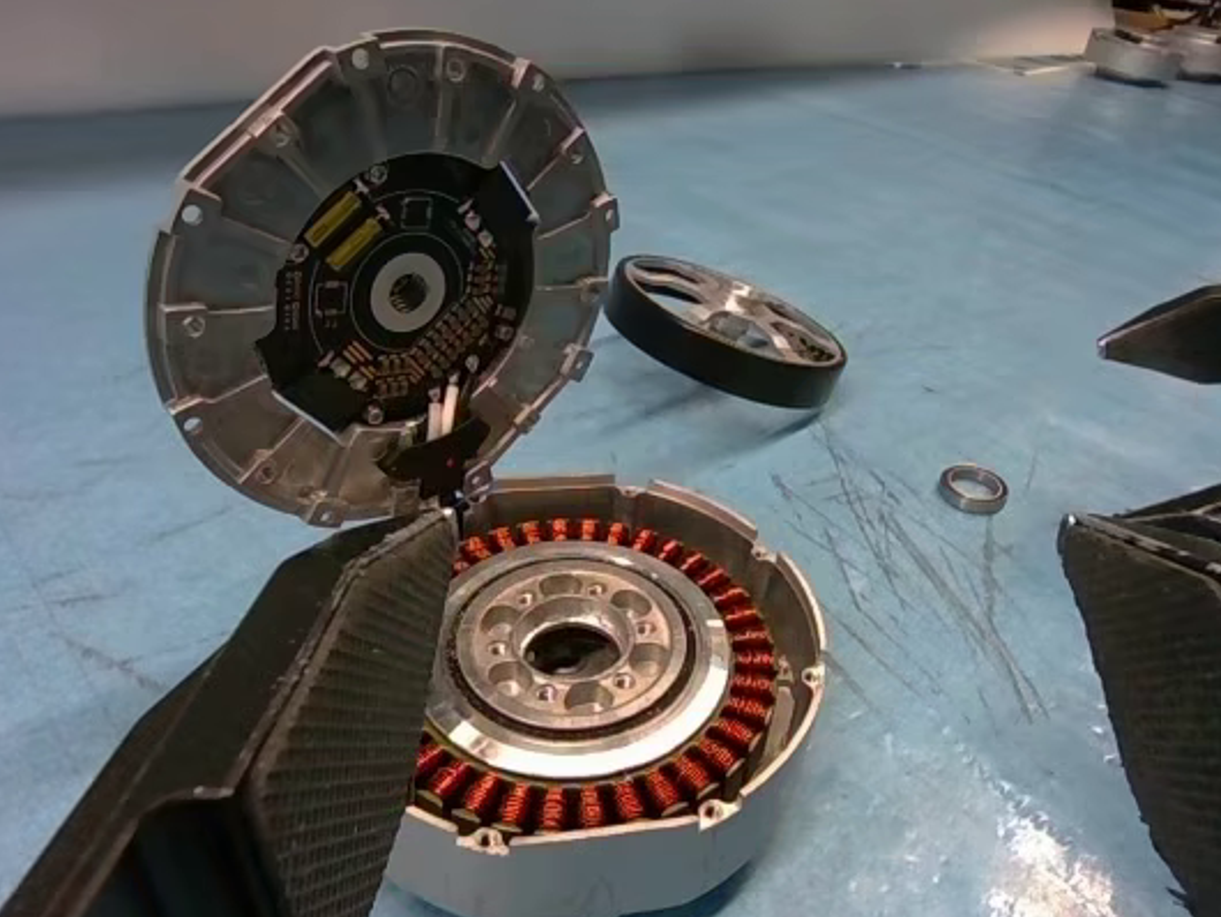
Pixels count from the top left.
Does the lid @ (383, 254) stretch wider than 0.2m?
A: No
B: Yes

A

